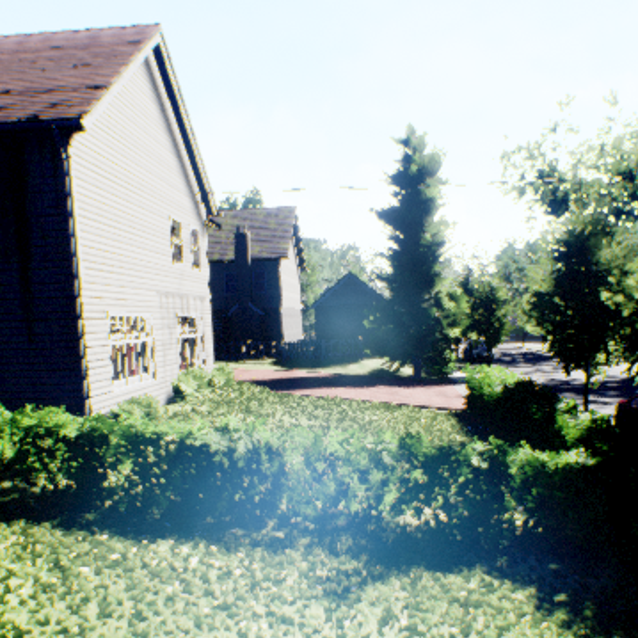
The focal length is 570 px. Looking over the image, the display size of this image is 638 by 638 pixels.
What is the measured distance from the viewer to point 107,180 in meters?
15.1

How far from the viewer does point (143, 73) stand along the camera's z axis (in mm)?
18027

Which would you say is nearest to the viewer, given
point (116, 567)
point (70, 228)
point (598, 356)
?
point (116, 567)

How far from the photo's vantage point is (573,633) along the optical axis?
19.9 ft

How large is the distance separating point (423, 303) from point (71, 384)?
76.7 feet

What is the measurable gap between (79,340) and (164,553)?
23.3ft

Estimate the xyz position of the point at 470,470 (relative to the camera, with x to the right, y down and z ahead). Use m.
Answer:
(2.41, 2.43, 8.75)

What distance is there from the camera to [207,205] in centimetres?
2338

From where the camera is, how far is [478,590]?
689cm

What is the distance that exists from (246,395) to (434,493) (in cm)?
1133

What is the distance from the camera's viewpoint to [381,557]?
7767 mm

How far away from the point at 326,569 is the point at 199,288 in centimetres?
1628

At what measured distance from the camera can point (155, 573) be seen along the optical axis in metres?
6.84

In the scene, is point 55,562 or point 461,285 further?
point 461,285

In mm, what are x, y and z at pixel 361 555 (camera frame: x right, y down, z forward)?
(616, 3405, 7748)

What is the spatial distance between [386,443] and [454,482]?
1226 mm

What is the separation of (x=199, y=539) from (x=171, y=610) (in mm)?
2010

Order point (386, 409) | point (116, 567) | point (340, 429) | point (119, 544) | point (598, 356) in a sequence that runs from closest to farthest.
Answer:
point (116, 567), point (119, 544), point (340, 429), point (598, 356), point (386, 409)

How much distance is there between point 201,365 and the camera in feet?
72.1

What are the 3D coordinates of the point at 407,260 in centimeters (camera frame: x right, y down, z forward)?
(521, -318, 3365)

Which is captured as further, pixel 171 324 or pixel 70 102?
pixel 171 324

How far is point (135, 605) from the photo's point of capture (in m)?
5.97
